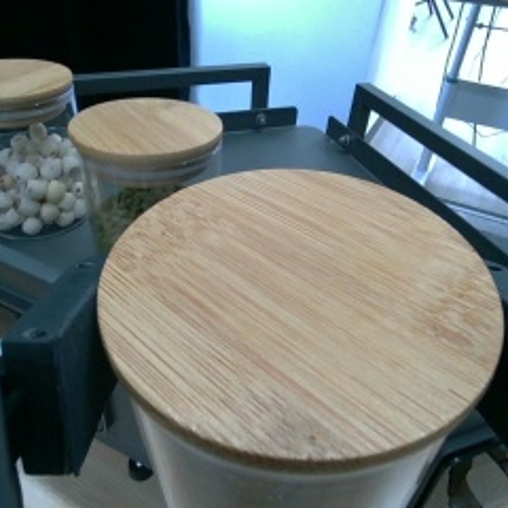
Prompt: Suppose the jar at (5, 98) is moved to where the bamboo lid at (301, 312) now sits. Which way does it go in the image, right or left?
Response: right

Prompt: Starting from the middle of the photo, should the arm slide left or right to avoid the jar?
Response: right

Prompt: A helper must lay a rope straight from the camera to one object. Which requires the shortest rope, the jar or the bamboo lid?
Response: the bamboo lid

